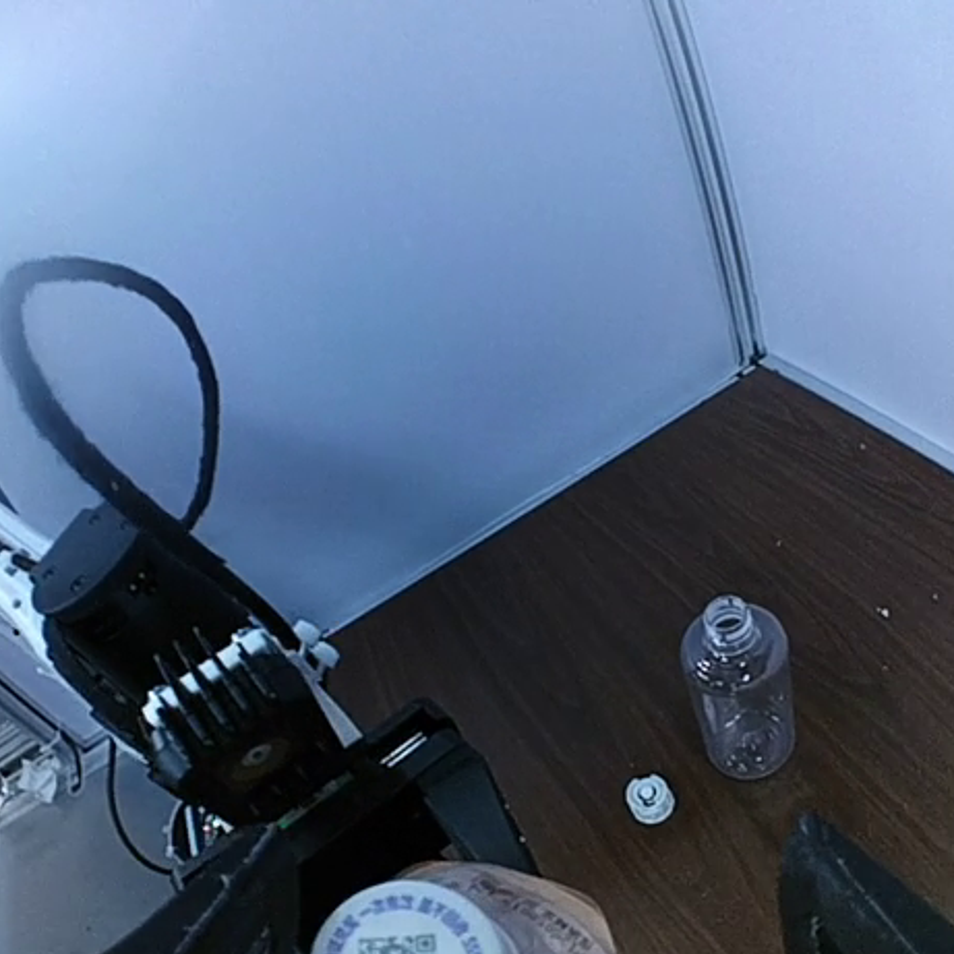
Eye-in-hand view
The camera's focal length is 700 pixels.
In image coordinates where x increases rightward, what sign, negative or positive, does the horizontal displacement from the bottle at pixel (x=735, y=646) to the white cap at pixel (x=400, y=932) have? -> Negative.
What sign is the bottle at pixel (x=735, y=646)'s horizontal offset from centre if rightward counts as positive, negative or positive? -> Positive.
Suppose the bottle at pixel (x=735, y=646) were placed in the white cap at pixel (x=400, y=932)'s spot. Would it appear smaller in the camera image than it does now? -> No.
